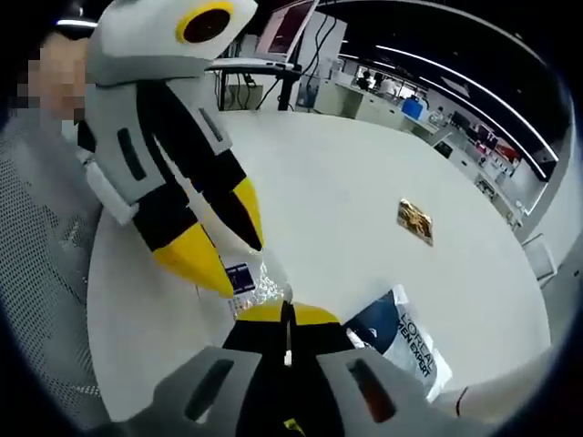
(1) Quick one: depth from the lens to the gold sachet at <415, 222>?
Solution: It's roughly 22.6 cm from the lens.
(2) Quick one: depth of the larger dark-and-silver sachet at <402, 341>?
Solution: It's roughly 10.7 cm from the lens.
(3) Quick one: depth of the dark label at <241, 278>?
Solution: It's roughly 13.1 cm from the lens.
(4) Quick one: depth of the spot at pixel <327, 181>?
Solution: It's roughly 24.4 cm from the lens.
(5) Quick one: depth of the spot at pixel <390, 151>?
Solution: It's roughly 41.8 cm from the lens.
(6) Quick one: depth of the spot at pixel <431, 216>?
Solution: It's roughly 24.9 cm from the lens.
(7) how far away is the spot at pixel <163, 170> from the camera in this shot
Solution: About 7.2 cm.
